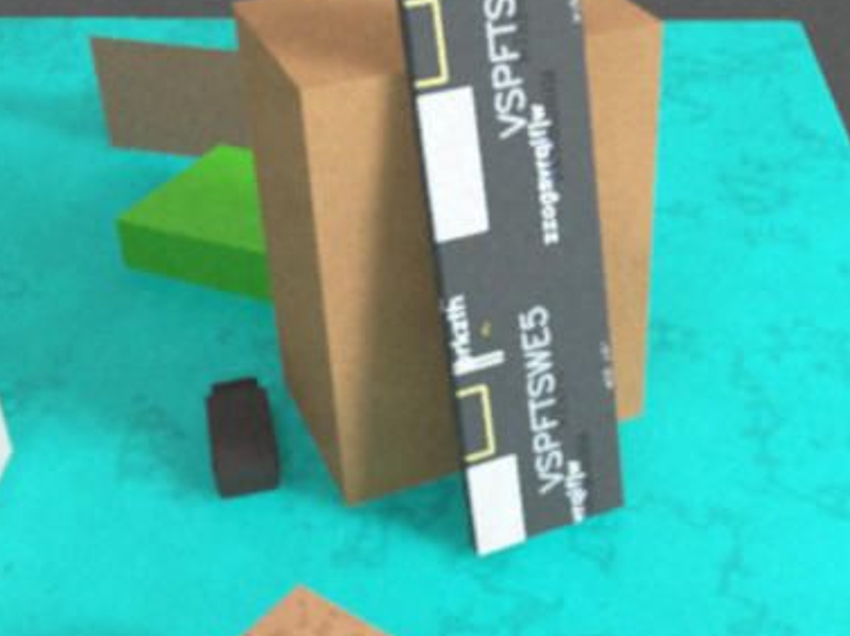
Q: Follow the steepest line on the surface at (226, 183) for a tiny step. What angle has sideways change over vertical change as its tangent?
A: ~90°
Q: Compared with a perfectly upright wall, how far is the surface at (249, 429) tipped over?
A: ~90°
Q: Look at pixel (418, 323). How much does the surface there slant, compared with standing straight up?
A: ~0°
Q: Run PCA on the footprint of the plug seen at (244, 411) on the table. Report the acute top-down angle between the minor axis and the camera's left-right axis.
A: ~10°
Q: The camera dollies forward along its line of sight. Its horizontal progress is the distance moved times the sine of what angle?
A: ~56°
